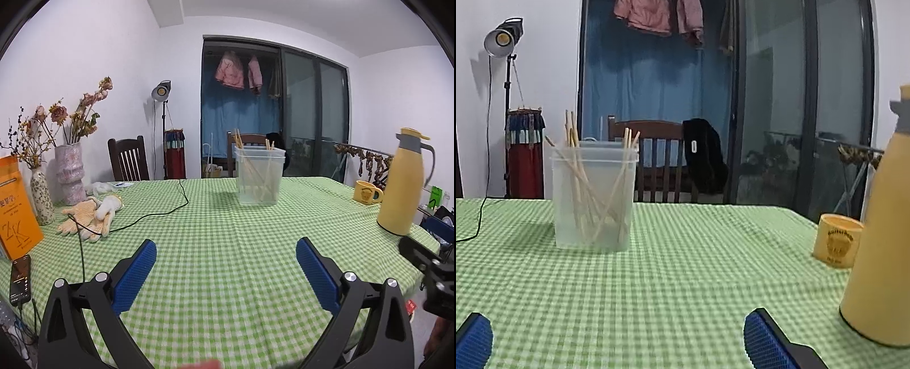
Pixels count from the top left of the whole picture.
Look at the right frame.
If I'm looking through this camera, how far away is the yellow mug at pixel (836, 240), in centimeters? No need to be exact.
56 cm

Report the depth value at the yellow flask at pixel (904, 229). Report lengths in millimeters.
319 mm

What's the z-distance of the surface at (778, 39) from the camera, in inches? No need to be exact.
90 in

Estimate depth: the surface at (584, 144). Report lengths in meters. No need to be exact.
0.62 m

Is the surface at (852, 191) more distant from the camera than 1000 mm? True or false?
True

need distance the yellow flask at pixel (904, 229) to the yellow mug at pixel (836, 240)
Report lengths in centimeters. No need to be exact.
25 cm

